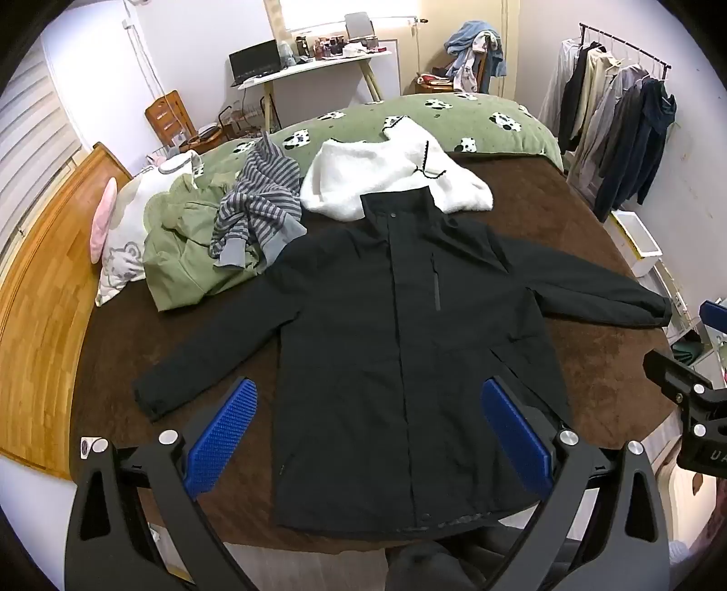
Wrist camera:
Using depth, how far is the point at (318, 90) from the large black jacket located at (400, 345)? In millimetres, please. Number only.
2068
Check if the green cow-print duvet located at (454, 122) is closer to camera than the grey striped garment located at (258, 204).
No.
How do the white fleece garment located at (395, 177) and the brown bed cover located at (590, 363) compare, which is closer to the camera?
brown bed cover
